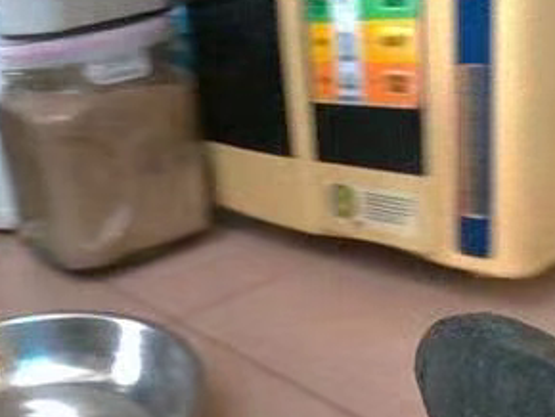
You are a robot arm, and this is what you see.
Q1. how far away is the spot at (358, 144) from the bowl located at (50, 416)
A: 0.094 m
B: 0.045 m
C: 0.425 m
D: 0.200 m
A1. D

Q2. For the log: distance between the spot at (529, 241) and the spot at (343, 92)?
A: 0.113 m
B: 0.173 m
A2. A

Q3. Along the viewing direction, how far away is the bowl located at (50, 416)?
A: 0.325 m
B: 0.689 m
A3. A

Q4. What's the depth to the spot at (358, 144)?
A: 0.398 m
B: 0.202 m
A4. A

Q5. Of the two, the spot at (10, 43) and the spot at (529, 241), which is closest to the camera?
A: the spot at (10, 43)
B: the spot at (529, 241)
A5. B

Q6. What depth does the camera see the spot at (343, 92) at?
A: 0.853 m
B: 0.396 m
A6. B

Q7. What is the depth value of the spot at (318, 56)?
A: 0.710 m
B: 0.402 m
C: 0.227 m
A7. B

